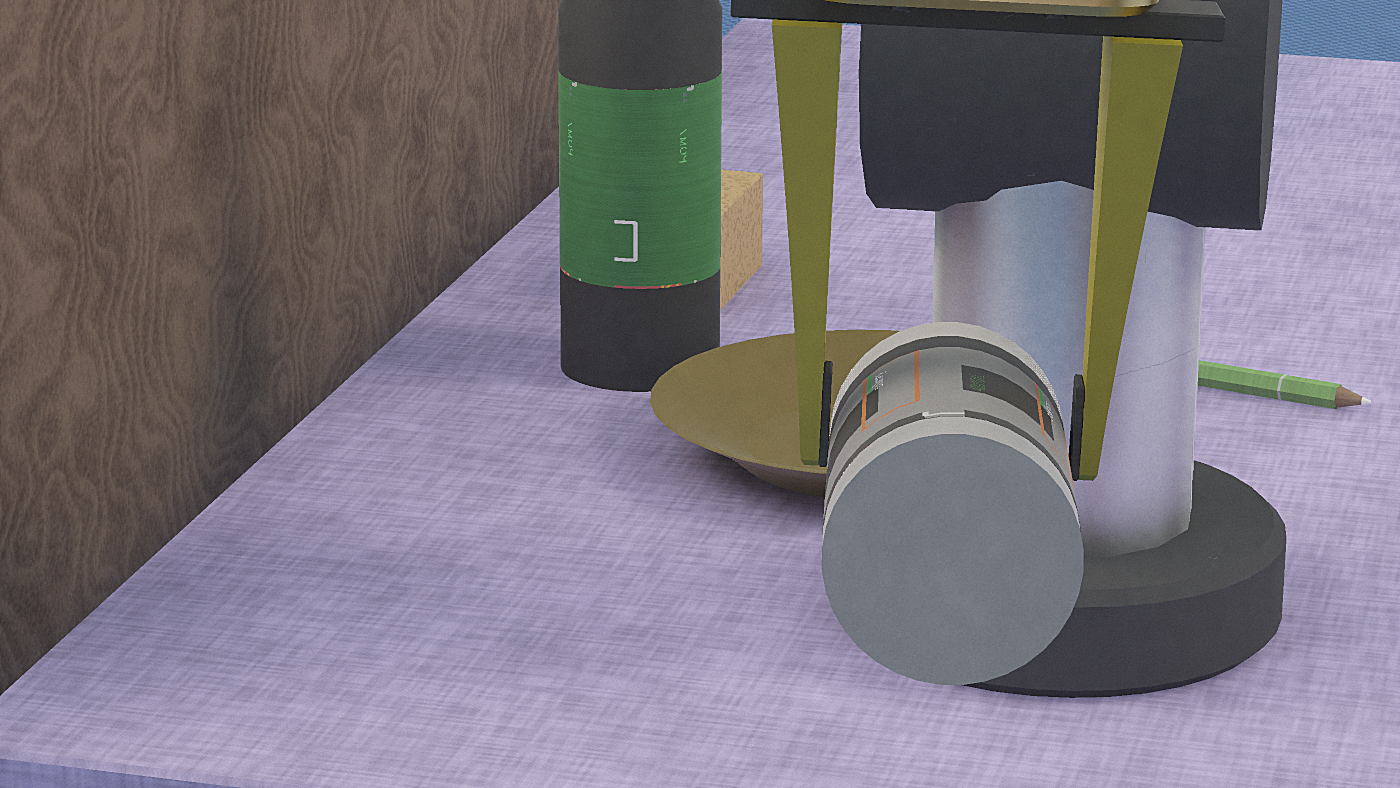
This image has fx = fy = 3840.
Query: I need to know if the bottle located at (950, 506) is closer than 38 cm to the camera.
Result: No
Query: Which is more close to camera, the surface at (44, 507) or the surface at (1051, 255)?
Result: surface at (1051, 255)
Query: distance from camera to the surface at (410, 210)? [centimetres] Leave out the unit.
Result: 166.0
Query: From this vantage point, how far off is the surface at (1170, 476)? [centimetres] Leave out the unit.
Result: 117.4
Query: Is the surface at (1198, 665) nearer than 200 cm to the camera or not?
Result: Yes
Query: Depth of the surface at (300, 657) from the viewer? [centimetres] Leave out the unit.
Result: 118.1
